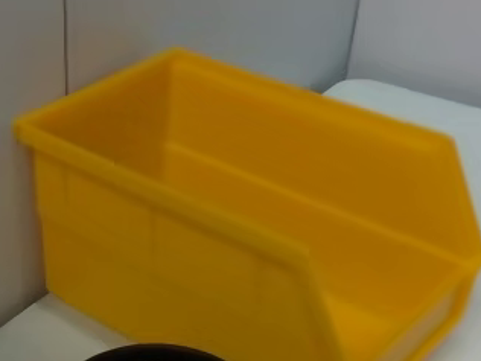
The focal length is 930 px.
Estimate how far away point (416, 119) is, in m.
0.76
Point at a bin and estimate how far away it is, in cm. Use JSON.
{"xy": [238, 270], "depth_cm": 43.4}
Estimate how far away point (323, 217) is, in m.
0.54
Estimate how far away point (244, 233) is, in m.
0.42
